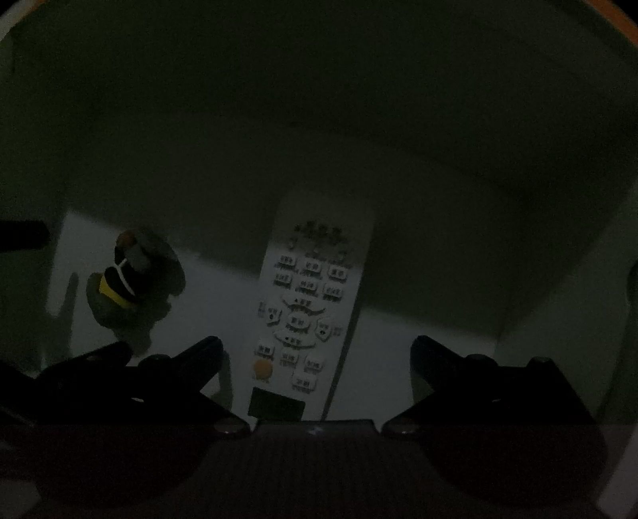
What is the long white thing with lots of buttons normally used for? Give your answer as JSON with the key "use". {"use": "operating an electronic device from a distance"}
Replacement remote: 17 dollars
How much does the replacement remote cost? The replacement remote costs 17 dollars.
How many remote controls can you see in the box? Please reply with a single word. One
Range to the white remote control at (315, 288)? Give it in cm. Roughly 14.4 cm.
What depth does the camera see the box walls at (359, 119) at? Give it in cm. Roughly 14.4 cm.
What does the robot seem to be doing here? It seems to be reaching into a box to pick up one of the items inside.
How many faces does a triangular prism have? A triangular prism has five faces.
